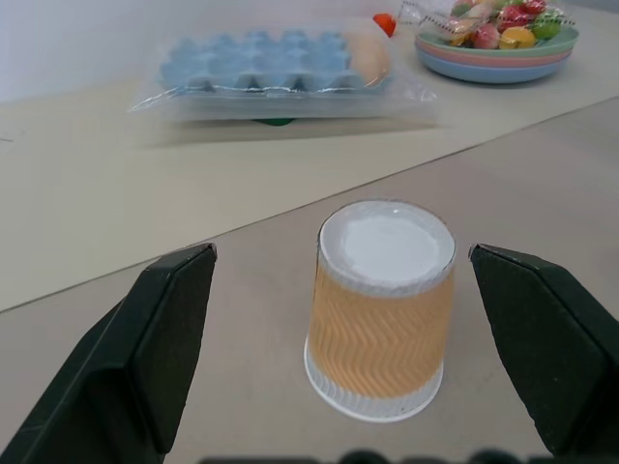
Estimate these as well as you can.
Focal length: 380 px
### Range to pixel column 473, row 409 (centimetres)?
Approx. 17.8 centimetres

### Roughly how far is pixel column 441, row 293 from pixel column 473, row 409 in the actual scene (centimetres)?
Approx. 7.4 centimetres

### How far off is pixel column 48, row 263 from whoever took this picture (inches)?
Approx. 10.7 inches

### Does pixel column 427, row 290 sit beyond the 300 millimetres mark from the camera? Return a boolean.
False

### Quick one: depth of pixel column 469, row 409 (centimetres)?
Approx. 17.8 centimetres

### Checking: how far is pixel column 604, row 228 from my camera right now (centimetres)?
Approx. 26.6 centimetres

